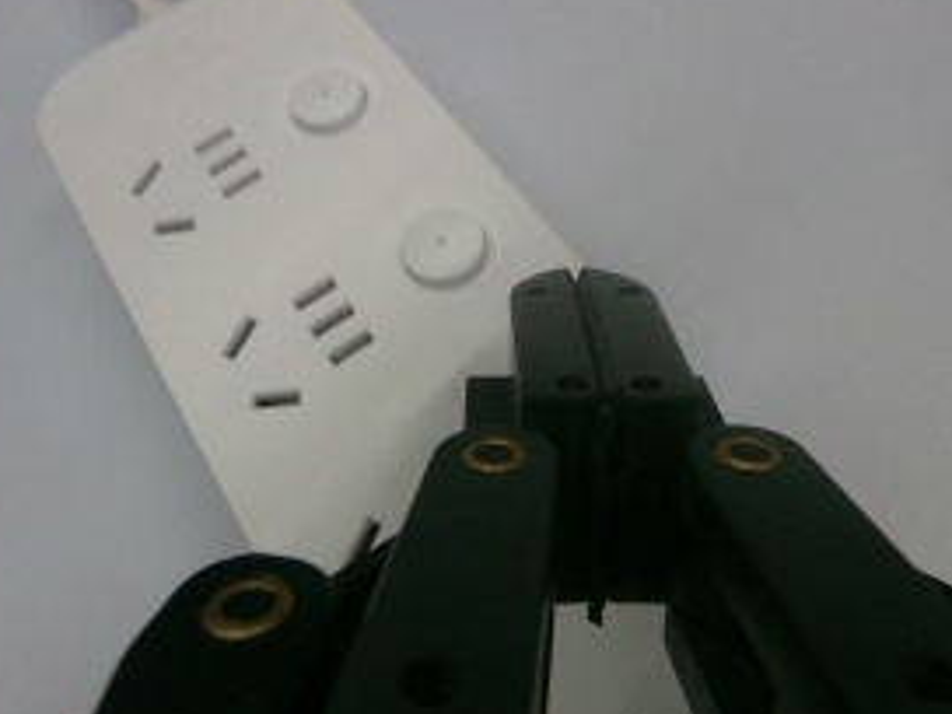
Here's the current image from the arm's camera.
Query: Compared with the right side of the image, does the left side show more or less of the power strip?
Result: more
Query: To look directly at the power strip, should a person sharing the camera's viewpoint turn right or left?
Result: left
